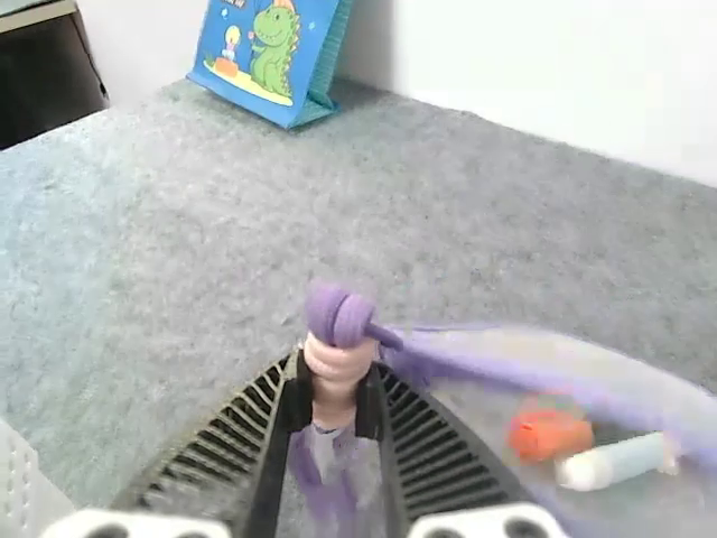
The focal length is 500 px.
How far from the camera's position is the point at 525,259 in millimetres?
386

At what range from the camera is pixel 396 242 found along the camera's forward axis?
0.41 meters

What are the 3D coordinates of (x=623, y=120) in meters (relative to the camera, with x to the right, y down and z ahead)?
(0.232, -0.136, 0.463)

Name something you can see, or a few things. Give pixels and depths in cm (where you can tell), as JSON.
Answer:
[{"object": "white tube", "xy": [616, 460], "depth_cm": 23.9}, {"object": "blue dinosaur box", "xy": [270, 50], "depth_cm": 55.6}, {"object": "pouch", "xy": [560, 376]}]

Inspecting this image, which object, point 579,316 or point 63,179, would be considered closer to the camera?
point 579,316

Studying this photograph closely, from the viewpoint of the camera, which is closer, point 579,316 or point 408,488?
point 408,488

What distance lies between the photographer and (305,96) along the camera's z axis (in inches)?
21.21

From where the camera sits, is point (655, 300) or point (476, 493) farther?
point (655, 300)

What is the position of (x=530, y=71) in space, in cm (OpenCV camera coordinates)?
(15.8, -19.4, 49.6)

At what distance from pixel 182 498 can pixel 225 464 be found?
10 millimetres

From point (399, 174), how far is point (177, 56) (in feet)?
1.98

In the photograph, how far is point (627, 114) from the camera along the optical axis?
0.46 m

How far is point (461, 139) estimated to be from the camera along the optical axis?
525 mm

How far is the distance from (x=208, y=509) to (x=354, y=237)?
0.34 meters

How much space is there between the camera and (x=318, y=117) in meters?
0.57

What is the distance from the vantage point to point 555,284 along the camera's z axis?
1.202 ft

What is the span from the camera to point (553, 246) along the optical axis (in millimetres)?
397

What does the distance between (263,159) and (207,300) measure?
0.20 m
